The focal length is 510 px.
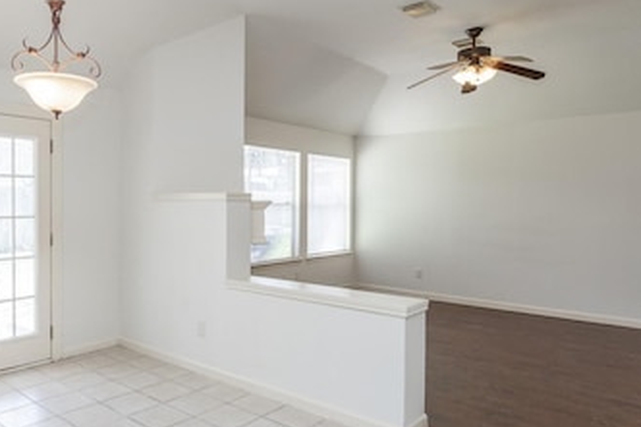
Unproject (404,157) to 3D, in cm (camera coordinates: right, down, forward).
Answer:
(117, -87, 823)

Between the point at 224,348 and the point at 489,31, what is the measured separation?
369 centimetres

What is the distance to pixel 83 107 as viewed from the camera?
4.27 metres

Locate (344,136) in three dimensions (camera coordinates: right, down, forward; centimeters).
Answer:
(29, -123, 829)

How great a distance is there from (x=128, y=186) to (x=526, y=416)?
3.70 metres

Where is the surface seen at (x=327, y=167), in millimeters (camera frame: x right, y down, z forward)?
(17, -726, 8063)

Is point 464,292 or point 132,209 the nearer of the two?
point 132,209

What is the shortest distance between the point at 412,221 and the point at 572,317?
2.31 metres

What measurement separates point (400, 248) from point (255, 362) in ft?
15.7

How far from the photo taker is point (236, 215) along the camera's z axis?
4026 millimetres

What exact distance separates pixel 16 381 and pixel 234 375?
176 centimetres

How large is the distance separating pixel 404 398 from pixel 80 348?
9.61 feet

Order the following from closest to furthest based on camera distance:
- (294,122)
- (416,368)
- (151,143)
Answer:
(416,368), (151,143), (294,122)

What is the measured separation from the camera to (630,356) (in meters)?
5.57

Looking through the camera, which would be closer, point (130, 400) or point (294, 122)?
point (130, 400)

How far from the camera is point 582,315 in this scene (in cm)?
708

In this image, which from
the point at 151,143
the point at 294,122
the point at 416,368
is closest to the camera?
the point at 416,368

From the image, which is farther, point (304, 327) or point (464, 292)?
point (464, 292)

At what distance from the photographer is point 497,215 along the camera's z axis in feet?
24.9

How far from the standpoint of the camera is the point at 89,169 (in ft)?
14.4

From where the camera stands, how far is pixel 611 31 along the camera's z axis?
5280mm

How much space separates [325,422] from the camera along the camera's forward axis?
3479mm

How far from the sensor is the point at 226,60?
4180mm
